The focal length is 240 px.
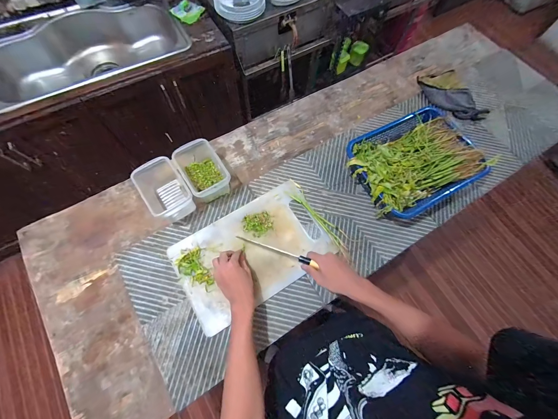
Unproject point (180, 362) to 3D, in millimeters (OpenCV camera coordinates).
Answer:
(-227, 352, 548)

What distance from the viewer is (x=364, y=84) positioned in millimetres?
875

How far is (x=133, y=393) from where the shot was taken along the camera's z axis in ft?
1.75

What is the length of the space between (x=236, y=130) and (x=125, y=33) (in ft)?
3.91

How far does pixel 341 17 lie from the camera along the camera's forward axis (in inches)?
49.36

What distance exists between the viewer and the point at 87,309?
589mm

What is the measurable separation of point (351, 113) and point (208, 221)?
602 mm

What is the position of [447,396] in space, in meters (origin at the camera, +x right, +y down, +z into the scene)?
(0.193, 0.213, 0.271)

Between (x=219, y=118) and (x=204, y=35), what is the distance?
362mm

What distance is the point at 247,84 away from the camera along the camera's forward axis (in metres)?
1.29

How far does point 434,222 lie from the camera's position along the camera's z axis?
0.68m

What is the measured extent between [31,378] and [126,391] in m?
1.36

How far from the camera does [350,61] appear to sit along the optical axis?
1544 millimetres

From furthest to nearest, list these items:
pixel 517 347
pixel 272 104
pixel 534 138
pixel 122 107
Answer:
pixel 272 104 > pixel 122 107 > pixel 534 138 > pixel 517 347

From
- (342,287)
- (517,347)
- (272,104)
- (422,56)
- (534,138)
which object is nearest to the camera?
(517,347)

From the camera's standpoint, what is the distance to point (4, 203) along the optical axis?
1059 mm

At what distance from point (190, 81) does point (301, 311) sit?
1.09 m

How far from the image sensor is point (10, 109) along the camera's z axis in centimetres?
94.5

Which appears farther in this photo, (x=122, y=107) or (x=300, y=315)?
(x=122, y=107)

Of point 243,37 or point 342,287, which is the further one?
point 243,37

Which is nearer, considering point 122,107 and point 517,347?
point 517,347

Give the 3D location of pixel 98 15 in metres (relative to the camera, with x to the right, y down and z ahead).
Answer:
(-0.874, -0.937, 1.150)

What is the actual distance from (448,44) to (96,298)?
1.59m
